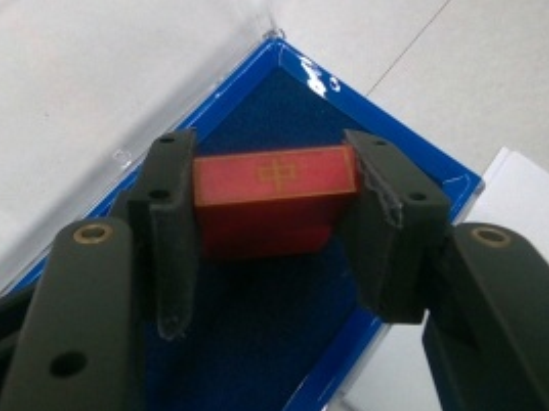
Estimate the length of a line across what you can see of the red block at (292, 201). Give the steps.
Physical size ≈ 3.4 cm
Opposite edges: (197, 209), (353, 197)
Apparent size = √((353 - 197)² + (209 - 197)²) = 156 px
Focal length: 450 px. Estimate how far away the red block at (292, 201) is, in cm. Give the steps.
Depth = focal length × physical size / apparent size = 450 × 3.4 / 156 = 9.8 cm
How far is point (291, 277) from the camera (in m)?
0.12
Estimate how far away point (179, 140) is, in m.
0.10
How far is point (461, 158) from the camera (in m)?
0.16
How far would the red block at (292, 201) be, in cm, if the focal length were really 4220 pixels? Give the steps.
Depth = focal length × physical size / apparent size = 4220 × 3.4 / 156 = 92.0 cm
